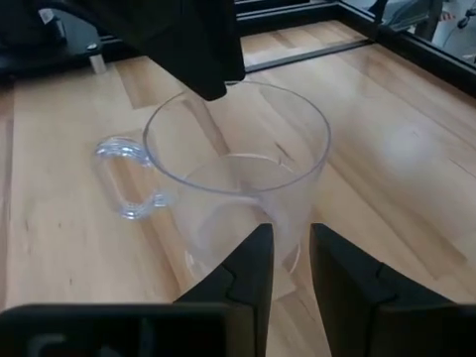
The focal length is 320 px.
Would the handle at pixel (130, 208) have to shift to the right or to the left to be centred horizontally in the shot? right
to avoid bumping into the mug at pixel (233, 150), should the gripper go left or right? right
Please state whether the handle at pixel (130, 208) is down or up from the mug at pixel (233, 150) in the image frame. down
